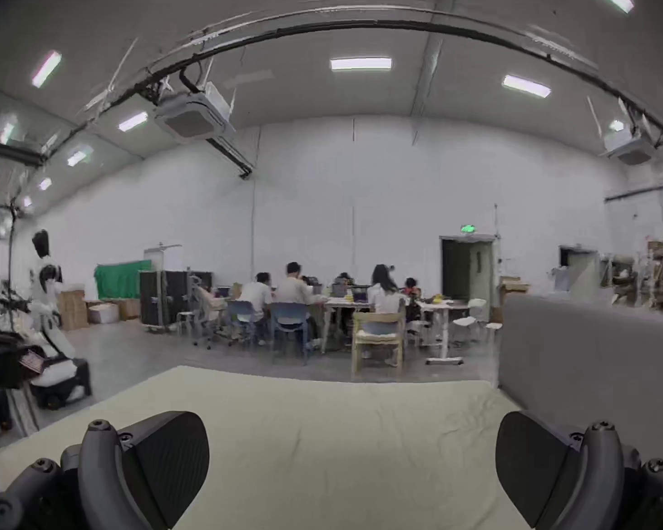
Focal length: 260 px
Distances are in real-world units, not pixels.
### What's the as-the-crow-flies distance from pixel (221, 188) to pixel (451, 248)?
6.53 m.

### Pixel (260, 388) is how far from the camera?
1.25 m.

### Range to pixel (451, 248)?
6.38 m.

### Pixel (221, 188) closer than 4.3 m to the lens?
No.

